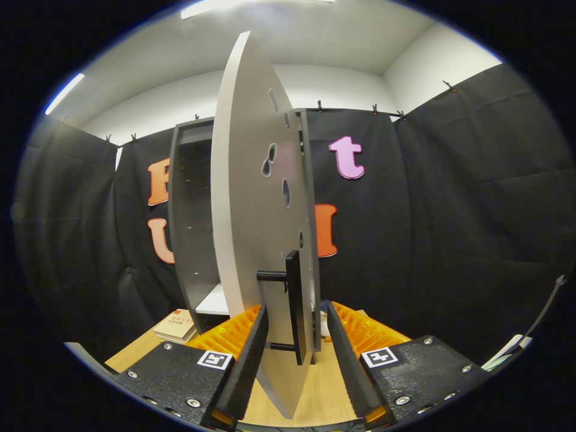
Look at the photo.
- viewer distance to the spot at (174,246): 0.48 m
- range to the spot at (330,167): 1.07 m
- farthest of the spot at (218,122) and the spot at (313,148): the spot at (313,148)
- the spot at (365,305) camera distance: 1.02 m
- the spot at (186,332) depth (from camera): 0.57 m
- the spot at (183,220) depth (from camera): 0.55 m
